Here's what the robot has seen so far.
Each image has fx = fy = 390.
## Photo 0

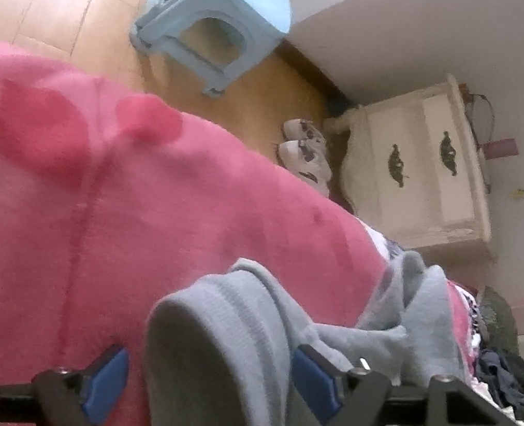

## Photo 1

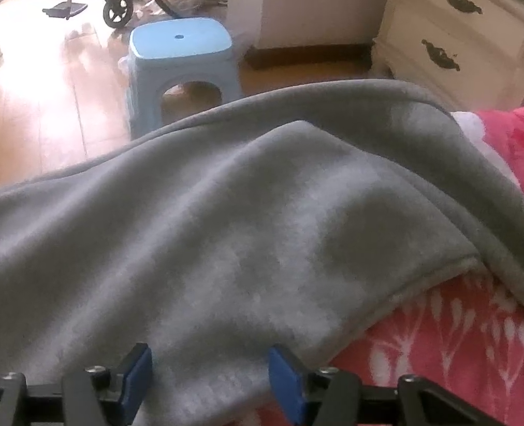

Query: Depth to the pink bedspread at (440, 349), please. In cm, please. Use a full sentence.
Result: The distance between the lens and the pink bedspread at (440, 349) is 19.5 cm.
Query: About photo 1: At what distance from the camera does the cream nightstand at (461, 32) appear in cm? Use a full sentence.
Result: From where the picture was taken, the cream nightstand at (461, 32) is about 85.8 cm away.
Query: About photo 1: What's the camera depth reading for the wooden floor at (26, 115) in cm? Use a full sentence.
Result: The picture puts the wooden floor at (26, 115) at a depth of 105.6 cm.
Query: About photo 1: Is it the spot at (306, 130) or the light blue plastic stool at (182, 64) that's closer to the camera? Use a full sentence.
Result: The nearer to the camera, of the spot at (306, 130) and the light blue plastic stool at (182, 64), is the spot at (306, 130).
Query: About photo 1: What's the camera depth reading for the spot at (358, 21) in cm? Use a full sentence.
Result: The depth of the spot at (358, 21) is 123.9 cm.
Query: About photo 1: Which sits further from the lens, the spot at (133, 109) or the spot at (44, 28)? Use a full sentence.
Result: Looking at the spot at (44, 28) and the spot at (133, 109), the one further back is the spot at (44, 28).
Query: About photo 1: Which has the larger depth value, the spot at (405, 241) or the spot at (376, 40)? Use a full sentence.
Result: From the camera's viewpoint, the farther of the spot at (405, 241) and the spot at (376, 40) is the spot at (376, 40).
